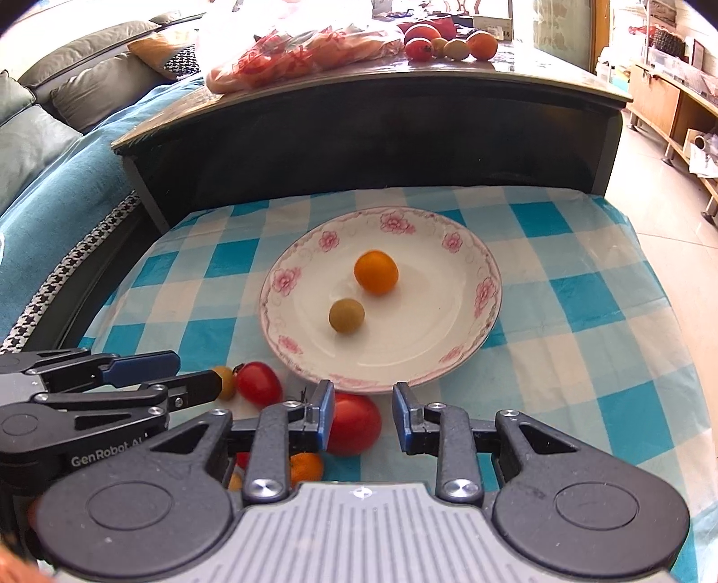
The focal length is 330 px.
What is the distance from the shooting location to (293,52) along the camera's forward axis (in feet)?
0.880

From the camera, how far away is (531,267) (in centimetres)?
26.8

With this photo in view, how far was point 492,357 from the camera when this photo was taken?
0.741 ft

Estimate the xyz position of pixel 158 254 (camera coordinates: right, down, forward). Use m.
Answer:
(-0.264, -0.076, 0.373)

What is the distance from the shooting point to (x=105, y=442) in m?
0.096

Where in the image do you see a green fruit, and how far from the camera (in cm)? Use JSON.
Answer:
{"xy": [347, 315], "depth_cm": 24.0}

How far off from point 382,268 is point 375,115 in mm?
172

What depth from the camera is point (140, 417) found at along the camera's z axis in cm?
11.9

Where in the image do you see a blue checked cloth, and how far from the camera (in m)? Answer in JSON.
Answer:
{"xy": [584, 314], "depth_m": 0.227}

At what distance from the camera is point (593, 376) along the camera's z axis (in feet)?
0.639

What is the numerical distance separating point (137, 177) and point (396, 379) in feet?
1.518

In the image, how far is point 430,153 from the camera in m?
0.329

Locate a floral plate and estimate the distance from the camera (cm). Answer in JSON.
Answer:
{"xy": [449, 323], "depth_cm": 24.1}

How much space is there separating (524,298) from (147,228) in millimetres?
567

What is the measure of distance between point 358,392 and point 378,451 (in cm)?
4.5

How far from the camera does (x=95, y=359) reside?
0.154 m

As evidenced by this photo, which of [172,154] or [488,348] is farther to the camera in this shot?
[172,154]

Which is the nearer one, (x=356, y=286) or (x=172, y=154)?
(x=356, y=286)

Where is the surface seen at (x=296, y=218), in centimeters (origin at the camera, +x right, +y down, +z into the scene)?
(-7.4, -10.9, 37.3)

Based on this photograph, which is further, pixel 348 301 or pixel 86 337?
pixel 86 337
